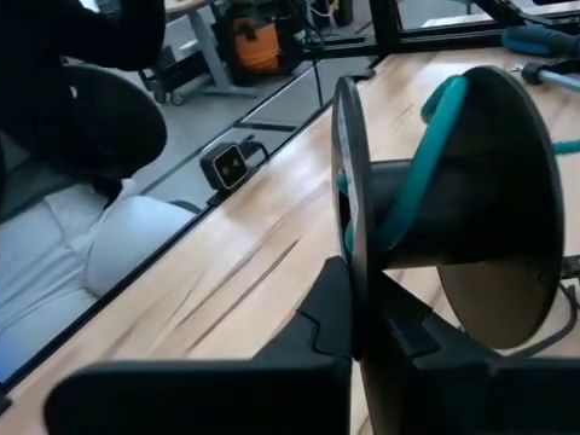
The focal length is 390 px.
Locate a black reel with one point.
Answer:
(492, 207)

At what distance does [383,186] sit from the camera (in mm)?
105

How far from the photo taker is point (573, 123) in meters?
0.389

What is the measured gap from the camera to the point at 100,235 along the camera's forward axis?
0.664 meters

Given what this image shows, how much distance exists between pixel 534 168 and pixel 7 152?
65.9 cm

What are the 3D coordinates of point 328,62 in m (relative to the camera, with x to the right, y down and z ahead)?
(0.083, -0.335, 0.837)

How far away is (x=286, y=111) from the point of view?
2812 mm

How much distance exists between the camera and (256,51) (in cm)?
327.9

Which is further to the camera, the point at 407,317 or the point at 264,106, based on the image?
the point at 264,106

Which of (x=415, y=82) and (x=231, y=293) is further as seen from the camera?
(x=415, y=82)

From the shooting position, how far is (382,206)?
103 mm

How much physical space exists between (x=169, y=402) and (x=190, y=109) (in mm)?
3741

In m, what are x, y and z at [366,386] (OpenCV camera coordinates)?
(0.017, 0.037, 0.084)

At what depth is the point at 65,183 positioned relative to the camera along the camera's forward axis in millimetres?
646

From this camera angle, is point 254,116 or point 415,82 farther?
point 254,116

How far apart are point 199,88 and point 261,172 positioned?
3558 millimetres

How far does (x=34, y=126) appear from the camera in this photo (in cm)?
57.9

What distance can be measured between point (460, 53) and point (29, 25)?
63.6cm
